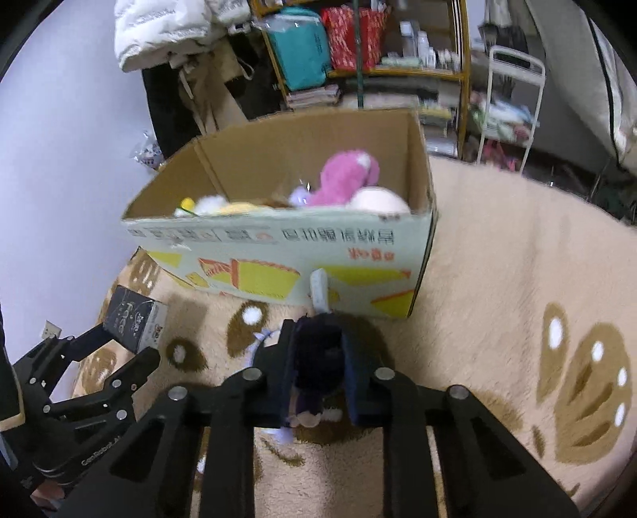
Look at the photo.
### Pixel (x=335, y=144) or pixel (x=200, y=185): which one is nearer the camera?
It looks like pixel (x=335, y=144) is nearer.

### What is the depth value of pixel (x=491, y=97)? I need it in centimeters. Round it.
I'd say 51 cm.

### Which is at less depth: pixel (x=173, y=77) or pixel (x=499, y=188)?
Closer: pixel (x=499, y=188)

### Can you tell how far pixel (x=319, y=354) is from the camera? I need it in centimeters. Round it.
Somewhere near 11 cm.

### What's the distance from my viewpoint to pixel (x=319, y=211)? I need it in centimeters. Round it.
About 11 cm.

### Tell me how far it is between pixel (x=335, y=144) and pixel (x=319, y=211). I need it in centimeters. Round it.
Roughly 15 cm in a straight line.

